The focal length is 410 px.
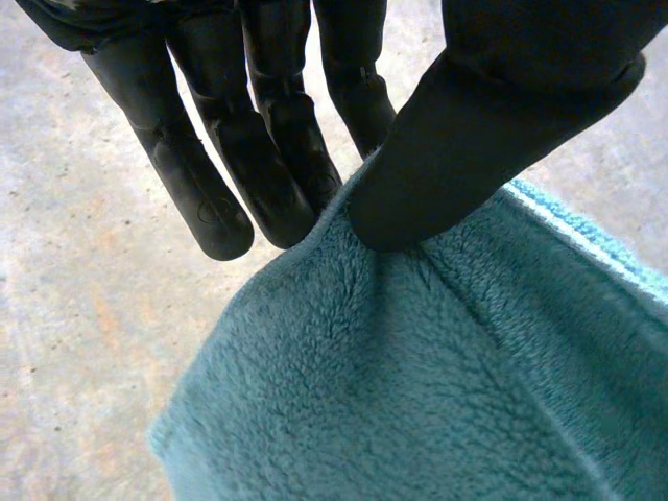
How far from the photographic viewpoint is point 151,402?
0.608 m

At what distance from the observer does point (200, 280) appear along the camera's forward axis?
2.200 feet

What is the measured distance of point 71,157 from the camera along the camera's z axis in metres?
0.686

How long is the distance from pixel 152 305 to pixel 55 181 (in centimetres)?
26.7

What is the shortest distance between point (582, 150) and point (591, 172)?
0.174 feet

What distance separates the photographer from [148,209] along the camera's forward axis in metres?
0.687

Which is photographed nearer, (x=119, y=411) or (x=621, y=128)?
(x=119, y=411)

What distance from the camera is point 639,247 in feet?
2.813

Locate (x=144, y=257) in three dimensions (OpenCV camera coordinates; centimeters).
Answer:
(-31.0, 0.5, 66.5)

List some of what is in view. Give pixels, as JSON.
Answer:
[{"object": "towel", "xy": [418, 397]}]

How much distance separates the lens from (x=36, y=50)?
717 millimetres

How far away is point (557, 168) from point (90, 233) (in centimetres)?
91.7

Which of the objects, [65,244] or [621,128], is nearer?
[65,244]

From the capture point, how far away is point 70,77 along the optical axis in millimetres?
717

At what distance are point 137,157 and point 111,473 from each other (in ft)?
1.627

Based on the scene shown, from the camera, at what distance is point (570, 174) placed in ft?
2.886

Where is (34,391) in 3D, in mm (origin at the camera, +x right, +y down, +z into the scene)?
(-434, 200, 587)
